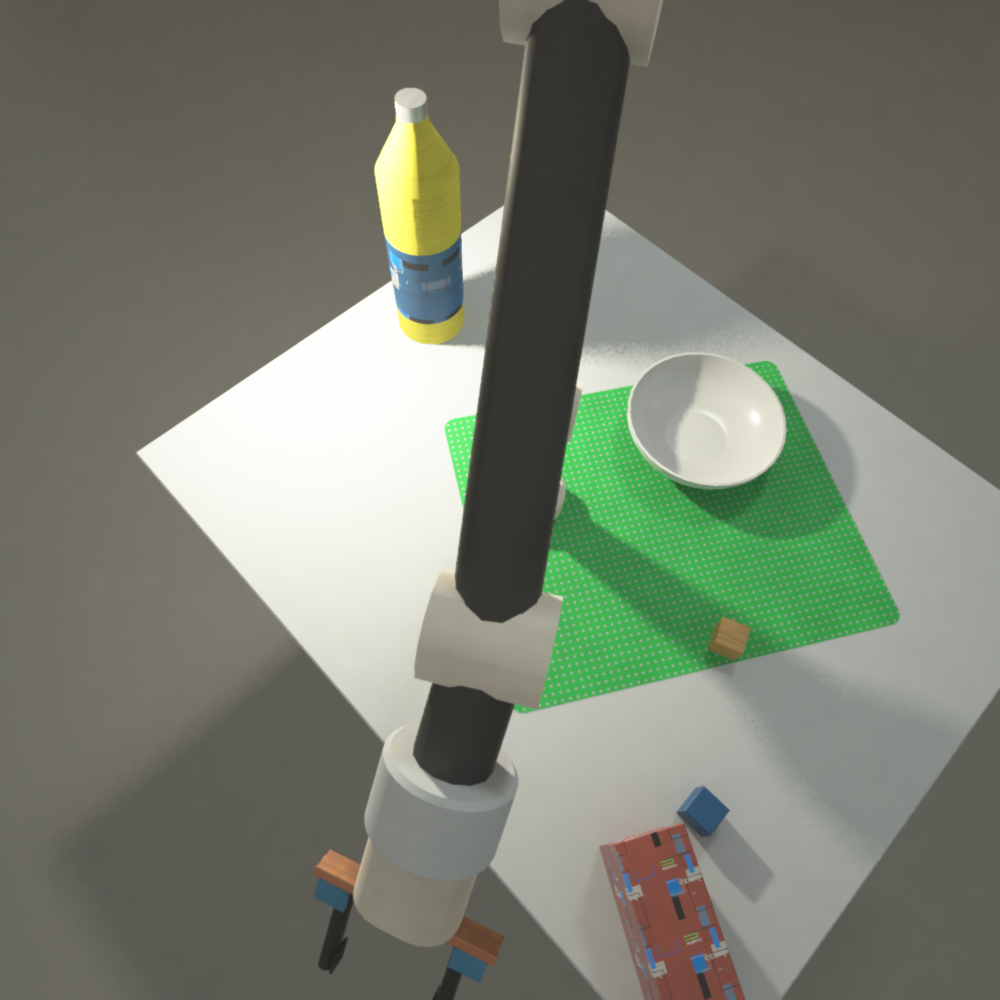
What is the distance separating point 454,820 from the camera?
339 millimetres

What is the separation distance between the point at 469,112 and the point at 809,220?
1190 millimetres

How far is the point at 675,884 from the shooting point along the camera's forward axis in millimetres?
586

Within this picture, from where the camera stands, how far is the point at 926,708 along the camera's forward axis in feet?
2.438

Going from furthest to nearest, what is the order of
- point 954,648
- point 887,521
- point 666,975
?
point 887,521 > point 954,648 > point 666,975

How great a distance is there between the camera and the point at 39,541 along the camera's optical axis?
1728 millimetres

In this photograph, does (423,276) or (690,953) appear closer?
(690,953)

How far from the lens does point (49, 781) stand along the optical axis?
149.1cm

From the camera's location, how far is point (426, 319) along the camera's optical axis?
89.5cm

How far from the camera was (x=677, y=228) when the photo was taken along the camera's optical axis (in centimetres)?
224.2

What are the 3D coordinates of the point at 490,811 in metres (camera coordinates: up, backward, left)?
(-0.150, -0.346, 0.005)

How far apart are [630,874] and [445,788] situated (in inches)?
12.75

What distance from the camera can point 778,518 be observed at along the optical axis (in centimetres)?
83.6

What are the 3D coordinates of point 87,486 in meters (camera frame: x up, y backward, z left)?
(0.034, -1.797, 1.034)

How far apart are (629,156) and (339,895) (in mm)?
2466

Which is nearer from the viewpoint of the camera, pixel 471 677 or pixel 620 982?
pixel 471 677

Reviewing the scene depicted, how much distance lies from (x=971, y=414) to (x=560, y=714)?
178.6 cm
